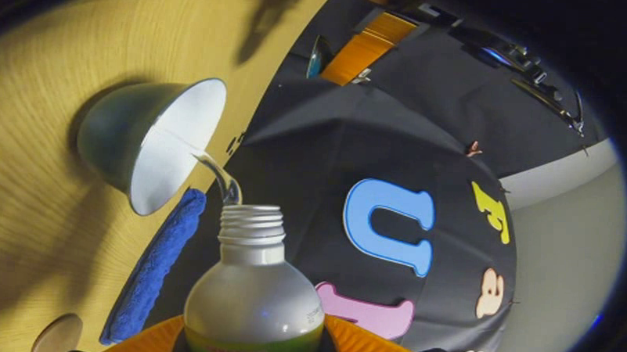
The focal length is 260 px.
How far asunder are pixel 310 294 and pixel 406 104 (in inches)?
28.21

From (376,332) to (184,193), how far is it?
1.682 ft

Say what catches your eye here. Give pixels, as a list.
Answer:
- round coaster [55,341]
- water bottle [253,333]
- teacup [151,141]

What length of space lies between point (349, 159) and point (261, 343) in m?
0.62

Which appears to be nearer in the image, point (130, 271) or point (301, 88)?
point (130, 271)

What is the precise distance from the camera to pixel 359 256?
0.55 metres

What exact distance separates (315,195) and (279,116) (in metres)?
0.27

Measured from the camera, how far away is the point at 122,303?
0.651ft

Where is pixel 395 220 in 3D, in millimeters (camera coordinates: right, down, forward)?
(223, 122, 630)

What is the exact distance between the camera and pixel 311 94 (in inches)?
26.37

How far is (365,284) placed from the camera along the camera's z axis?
512 millimetres

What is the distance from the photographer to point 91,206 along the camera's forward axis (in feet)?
0.37

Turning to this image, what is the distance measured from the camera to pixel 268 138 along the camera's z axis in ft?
2.20

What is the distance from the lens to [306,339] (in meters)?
0.08

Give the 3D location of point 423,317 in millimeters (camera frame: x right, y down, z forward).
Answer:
(314, 379, 503)

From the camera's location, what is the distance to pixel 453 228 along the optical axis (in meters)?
0.68

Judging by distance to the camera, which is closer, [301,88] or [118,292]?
[118,292]

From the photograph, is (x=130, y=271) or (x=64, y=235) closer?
(x=64, y=235)
